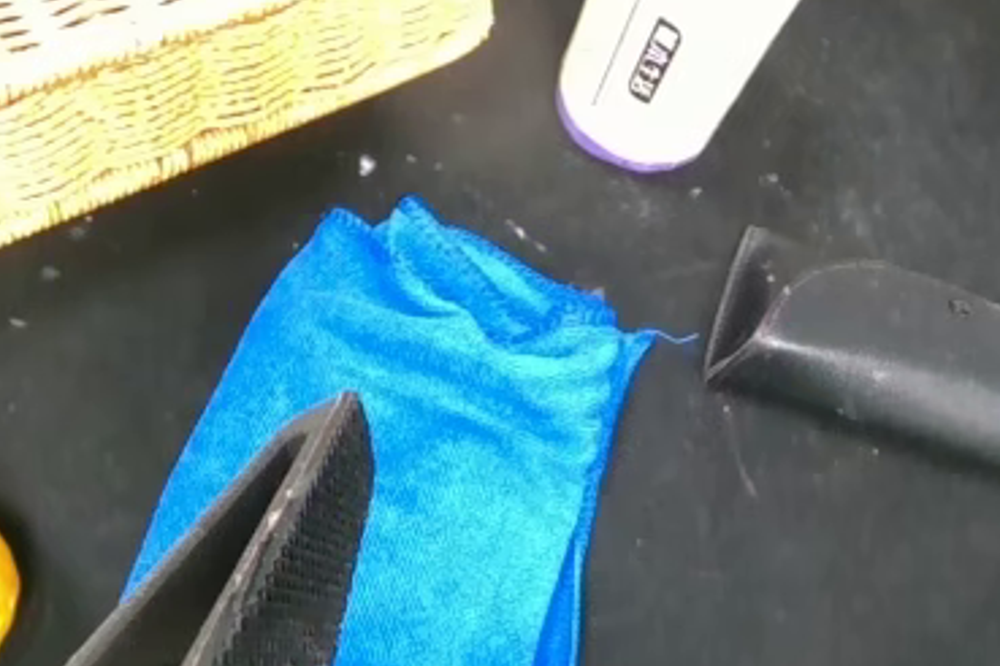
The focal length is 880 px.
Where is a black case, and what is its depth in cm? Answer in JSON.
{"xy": [911, 374], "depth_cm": 30.9}
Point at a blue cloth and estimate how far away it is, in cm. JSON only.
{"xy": [424, 550], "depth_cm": 24.2}
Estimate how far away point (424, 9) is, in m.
0.290
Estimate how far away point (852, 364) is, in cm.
30.2
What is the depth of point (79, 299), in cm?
25.9
